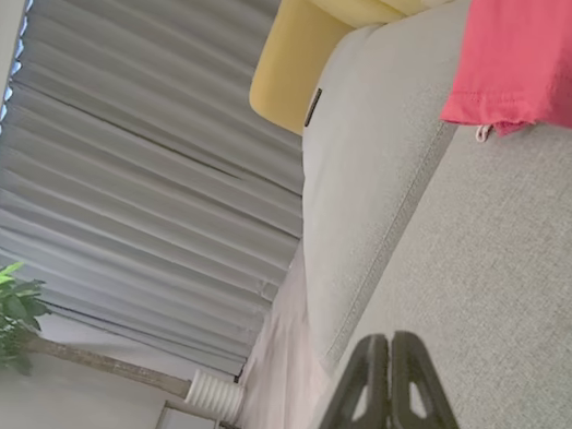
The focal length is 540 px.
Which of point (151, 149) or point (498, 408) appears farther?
point (151, 149)

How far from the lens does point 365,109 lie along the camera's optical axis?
3.362 feet

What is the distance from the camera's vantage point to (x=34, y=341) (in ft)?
12.003

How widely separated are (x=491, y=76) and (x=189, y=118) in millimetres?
3770

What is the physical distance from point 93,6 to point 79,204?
1.281 metres

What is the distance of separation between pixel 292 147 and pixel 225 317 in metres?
1.425

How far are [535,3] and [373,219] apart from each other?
454 millimetres

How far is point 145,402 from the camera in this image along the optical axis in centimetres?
372.3

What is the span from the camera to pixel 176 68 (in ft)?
12.653

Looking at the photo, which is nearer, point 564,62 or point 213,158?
point 564,62

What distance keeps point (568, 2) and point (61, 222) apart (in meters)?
4.287

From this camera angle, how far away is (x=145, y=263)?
4.220m

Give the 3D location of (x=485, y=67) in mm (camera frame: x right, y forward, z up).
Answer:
(105, 287, 78)

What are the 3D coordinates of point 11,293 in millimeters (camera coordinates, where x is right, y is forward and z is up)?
(-1628, 3497, -489)

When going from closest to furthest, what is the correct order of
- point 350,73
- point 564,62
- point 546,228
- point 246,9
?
point 564,62, point 546,228, point 350,73, point 246,9

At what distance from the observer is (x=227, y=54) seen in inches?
150.59

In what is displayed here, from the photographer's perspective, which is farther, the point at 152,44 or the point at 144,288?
the point at 144,288

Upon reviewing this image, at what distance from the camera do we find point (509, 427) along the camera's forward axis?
191 mm

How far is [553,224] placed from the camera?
8.69 inches

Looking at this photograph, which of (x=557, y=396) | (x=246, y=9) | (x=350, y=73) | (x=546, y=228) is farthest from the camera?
(x=246, y=9)

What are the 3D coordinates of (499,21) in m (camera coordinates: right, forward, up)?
(0.108, 0.276, 0.098)

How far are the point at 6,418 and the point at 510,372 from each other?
3.593 meters

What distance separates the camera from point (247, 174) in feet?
13.182
